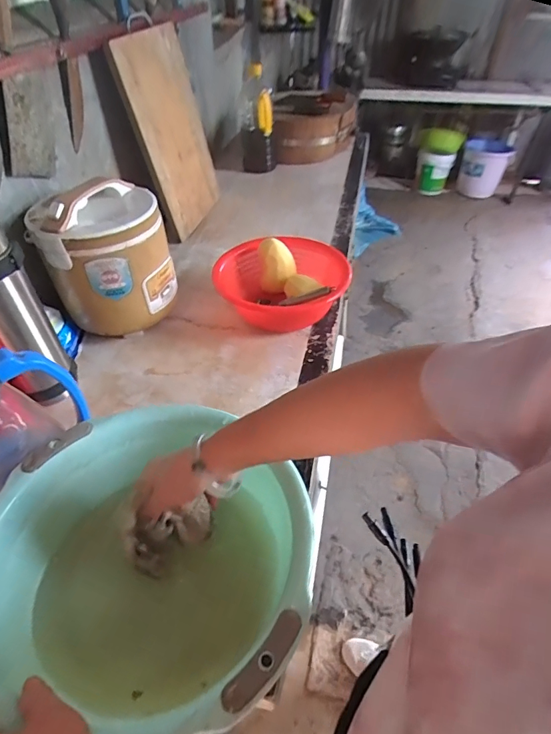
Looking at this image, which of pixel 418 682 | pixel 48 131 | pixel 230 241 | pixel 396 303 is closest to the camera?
pixel 418 682

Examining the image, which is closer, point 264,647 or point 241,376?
point 264,647

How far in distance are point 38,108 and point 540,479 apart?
87.6 centimetres

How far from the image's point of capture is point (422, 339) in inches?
80.15

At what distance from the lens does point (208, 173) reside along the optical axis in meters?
1.227

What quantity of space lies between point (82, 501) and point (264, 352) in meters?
0.370

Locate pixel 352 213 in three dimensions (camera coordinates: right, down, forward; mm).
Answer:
(213, -422, 1169)

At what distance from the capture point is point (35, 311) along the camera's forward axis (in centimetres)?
61.6

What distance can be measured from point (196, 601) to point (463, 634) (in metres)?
0.318

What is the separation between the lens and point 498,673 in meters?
0.178

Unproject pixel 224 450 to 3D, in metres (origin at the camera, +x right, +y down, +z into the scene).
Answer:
(-0.047, 0.078, 0.391)

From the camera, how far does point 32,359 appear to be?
0.486 meters

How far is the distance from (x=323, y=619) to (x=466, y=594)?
1119mm

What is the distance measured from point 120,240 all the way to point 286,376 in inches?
13.37

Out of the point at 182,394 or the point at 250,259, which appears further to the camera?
the point at 250,259

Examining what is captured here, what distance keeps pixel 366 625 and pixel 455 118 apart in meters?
2.471

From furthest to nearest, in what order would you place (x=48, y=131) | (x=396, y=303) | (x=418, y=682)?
(x=396, y=303)
(x=48, y=131)
(x=418, y=682)

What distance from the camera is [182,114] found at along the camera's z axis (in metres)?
1.069

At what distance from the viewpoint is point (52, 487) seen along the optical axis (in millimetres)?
464

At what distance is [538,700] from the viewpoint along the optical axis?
0.162 metres

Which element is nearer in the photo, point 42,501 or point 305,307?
point 42,501

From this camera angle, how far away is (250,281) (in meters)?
0.872

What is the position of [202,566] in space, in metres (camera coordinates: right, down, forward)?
(-0.081, 0.220, 0.455)
